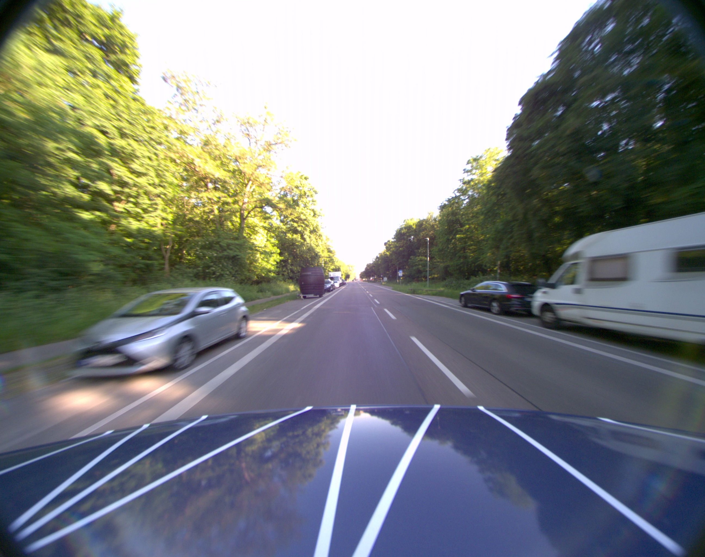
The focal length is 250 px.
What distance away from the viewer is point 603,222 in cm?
1121

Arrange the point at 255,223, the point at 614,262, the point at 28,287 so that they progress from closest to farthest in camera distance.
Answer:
the point at 614,262, the point at 28,287, the point at 255,223

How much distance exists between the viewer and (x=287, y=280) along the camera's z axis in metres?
41.5

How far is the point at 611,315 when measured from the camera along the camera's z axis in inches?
221

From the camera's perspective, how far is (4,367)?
5578mm

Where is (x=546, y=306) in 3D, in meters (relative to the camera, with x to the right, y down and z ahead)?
(6.05, 0.79, 7.76)

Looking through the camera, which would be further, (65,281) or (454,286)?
(454,286)

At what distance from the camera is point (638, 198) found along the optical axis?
10.5 metres

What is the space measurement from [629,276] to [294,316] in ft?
35.2

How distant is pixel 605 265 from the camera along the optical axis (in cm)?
584

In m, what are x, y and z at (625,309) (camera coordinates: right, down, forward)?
(5.85, 0.61, 5.32)

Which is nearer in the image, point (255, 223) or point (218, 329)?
point (218, 329)

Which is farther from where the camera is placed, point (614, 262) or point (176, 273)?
point (176, 273)

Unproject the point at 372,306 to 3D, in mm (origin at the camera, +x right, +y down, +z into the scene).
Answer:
(1062, 1445, 13896)

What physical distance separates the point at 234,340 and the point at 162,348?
7.89 feet

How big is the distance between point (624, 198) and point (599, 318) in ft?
22.0

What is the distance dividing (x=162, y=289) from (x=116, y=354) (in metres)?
12.6

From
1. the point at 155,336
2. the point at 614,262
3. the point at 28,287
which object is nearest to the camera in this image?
the point at 155,336

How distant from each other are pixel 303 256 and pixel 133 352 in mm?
41462

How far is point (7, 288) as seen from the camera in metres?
7.56

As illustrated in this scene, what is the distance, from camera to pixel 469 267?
1228 inches

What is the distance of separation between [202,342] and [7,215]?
948cm

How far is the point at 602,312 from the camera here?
5.80 metres
